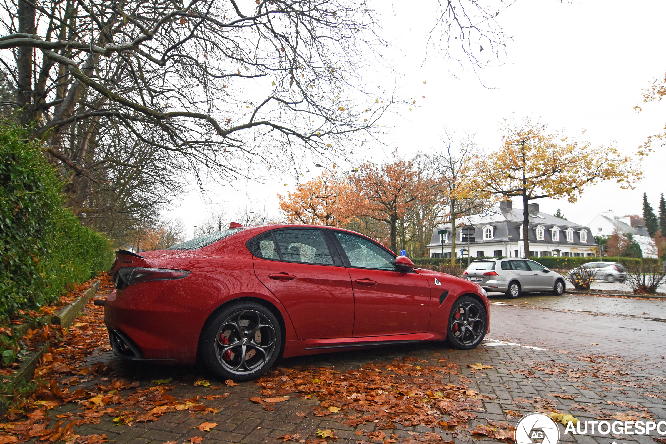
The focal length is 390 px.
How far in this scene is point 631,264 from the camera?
16019 mm

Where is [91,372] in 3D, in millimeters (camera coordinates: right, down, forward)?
(-2342, 1459, 3702)

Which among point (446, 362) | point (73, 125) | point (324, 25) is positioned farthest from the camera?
point (73, 125)

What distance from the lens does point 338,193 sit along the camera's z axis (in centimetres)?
4210

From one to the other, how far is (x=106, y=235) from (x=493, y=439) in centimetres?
2186

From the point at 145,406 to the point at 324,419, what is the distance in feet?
4.49

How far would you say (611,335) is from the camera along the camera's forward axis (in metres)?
6.72

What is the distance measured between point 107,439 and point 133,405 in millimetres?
529

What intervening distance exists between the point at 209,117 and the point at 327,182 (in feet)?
108

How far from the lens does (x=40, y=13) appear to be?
8.09 m

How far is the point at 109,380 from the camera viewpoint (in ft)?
11.4

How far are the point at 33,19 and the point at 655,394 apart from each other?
41.8ft

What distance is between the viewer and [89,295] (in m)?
8.46

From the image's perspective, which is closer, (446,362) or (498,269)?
(446,362)

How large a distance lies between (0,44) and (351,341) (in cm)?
719

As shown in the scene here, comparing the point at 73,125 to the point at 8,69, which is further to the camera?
the point at 73,125

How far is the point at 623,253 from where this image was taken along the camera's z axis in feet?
201

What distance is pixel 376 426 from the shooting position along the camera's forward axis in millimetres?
2664

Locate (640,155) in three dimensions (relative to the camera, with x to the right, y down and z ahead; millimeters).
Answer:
(13867, -3014, 17595)

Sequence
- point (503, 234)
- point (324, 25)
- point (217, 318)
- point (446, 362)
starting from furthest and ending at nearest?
point (503, 234), point (324, 25), point (446, 362), point (217, 318)

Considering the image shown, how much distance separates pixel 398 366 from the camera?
13.8 feet

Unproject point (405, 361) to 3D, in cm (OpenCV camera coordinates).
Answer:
(83, 161, 442)

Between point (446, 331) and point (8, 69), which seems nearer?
point (446, 331)
